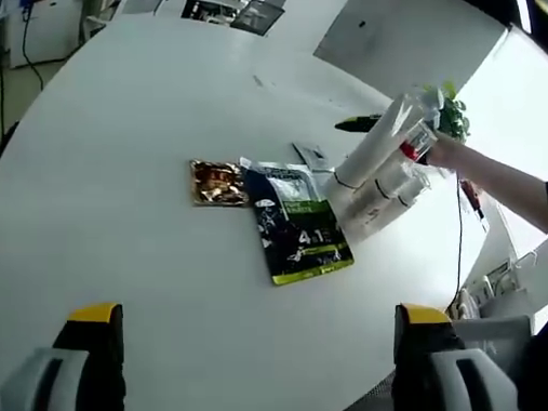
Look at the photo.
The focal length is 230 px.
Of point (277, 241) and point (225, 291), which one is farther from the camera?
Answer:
Point (277, 241), it's more distant.
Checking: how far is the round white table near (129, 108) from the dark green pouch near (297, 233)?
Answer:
The distance is about 286 mm.
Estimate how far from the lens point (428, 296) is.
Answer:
The camera is 311 mm from point (428, 296).
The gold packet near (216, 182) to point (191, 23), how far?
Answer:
It's about 804 mm.
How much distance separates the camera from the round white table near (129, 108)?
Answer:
Roughly 254 mm from the viewpoint.
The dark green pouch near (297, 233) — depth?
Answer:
255 mm, roughly.
